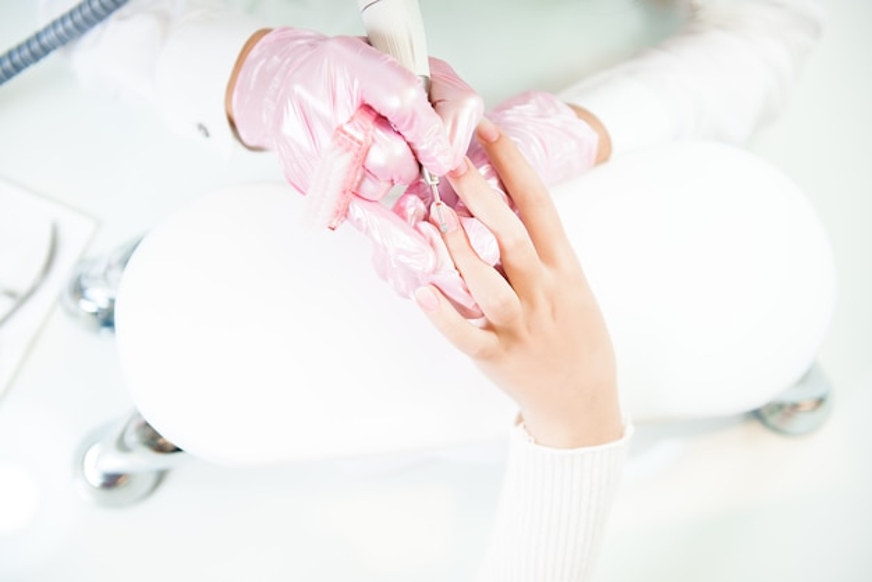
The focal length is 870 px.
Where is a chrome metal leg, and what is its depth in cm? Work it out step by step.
Pixel: (124, 462)
Edges: (77, 485), (169, 442)
Size in pixels = √((169 − 77)² + (485 − 442)²) = 102 px
Actual size ≈ 7.0 cm
Depth = focal length × actual size / size in pixels = 870 × 7.0 / 102 = 59.7 cm
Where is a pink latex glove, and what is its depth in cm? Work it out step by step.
Pixel: (335, 92)
Edges: (237, 84), (471, 134)
Size in pixels = √((471 − 237)² + (134 − 84)²) = 239 px
Actual size ≈ 11.6 cm
Depth = focal length × actual size / size in pixels = 870 × 11.6 / 239 = 42.2 cm
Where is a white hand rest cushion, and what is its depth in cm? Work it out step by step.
Pixel: (383, 366)
Edges: (121, 355), (829, 272)
Size in pixels = √((829 − 121)² + (355 − 272)²) = 713 px
Actual size ≈ 40.5 cm
Depth = focal length × actual size / size in pixels = 870 × 40.5 / 713 = 49.4 cm
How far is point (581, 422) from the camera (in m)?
0.467
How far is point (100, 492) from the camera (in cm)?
60.7
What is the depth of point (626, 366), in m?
0.497
